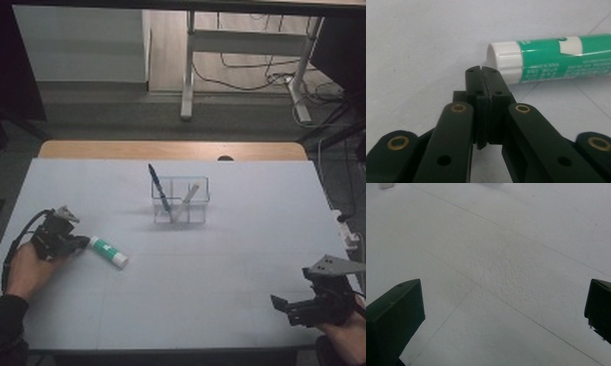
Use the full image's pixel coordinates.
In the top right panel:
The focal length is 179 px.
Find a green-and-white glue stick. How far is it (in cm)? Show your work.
Pixel: (566, 55)
Edges: (563, 38), (566, 77)
Size in pixels = √((566 - 563)² + (77 - 38)²) = 39 px
Physical size ≈ 2.2 cm
Depth = focal length · physical size / size in pixels = 179 · 2.2 / 39 = 10.1 cm
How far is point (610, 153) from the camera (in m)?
0.056
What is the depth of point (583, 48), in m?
0.094
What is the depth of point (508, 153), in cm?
7.8
